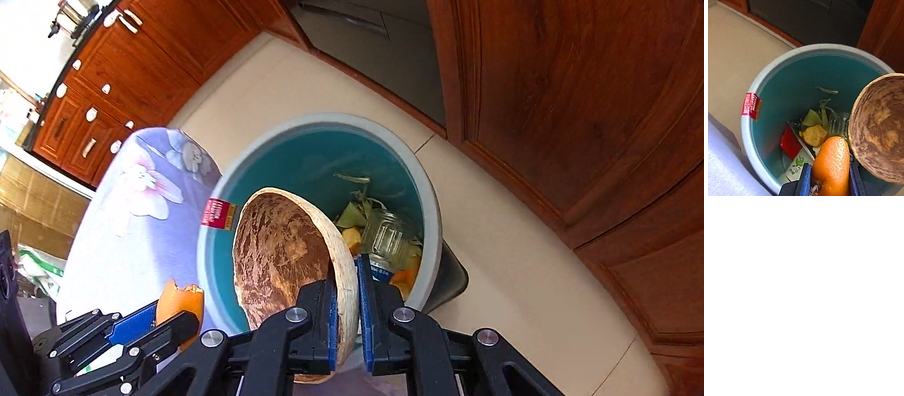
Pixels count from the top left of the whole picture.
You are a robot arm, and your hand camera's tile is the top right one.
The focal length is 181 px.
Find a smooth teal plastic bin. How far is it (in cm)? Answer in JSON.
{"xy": [786, 86], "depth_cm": 28.5}
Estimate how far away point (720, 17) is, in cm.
82.7
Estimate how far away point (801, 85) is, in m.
0.310
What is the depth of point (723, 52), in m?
0.738
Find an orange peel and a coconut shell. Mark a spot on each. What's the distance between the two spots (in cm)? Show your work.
Orange peel: pixel (833, 168), depth ≈ 10.9 cm
Coconut shell: pixel (895, 130), depth ≈ 17.6 cm
Difference in the image plane ≈ 6.9 cm
Depth difference = 17.6 - 10.9 = 6.7 cm
Straight-line distance = sqrt(difference in the image plane^2 + depth difference^2) = sqrt(6.9^2 + 6.7^2) = 9.6 cm
